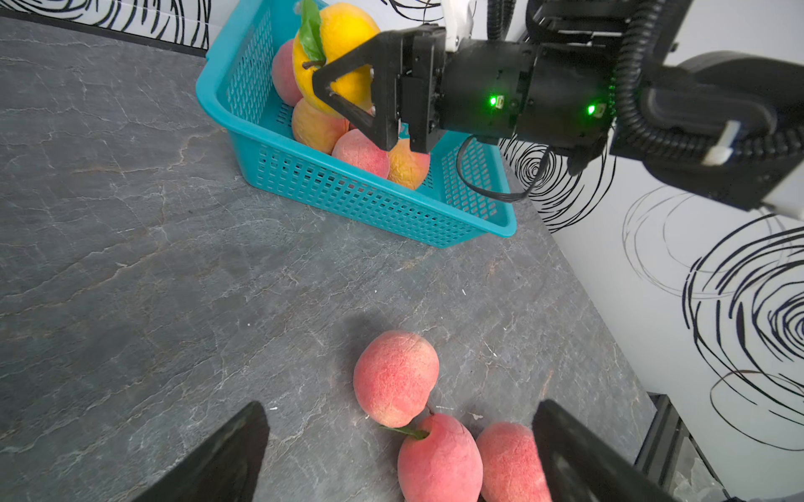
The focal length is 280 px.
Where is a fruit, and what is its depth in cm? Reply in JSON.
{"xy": [398, 363], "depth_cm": 23.9}
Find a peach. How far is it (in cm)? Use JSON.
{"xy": [319, 129], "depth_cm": 33.9}
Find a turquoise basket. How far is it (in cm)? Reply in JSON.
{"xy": [442, 215], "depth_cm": 32.3}
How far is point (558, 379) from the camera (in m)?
0.43
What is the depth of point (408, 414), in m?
0.23
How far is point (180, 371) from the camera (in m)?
0.22
